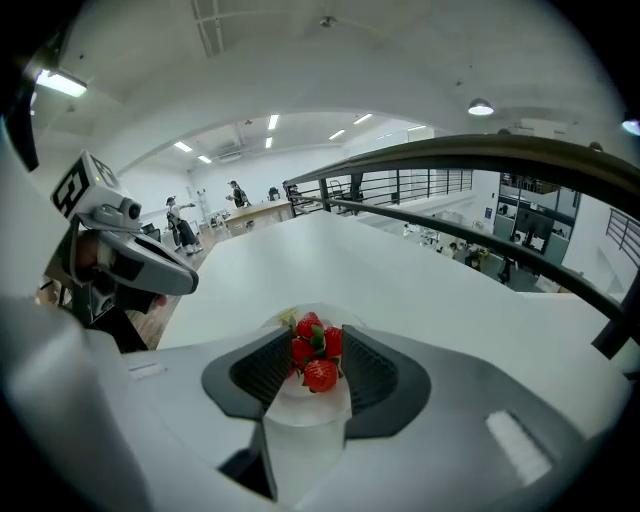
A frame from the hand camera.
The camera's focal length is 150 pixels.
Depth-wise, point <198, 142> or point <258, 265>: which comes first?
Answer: Closer: point <258, 265>
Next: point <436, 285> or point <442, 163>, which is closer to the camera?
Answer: Point <436, 285>.
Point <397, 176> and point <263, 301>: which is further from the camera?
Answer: The farther one is point <397, 176>.
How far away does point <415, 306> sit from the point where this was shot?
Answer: Roughly 0.194 m from the viewpoint.
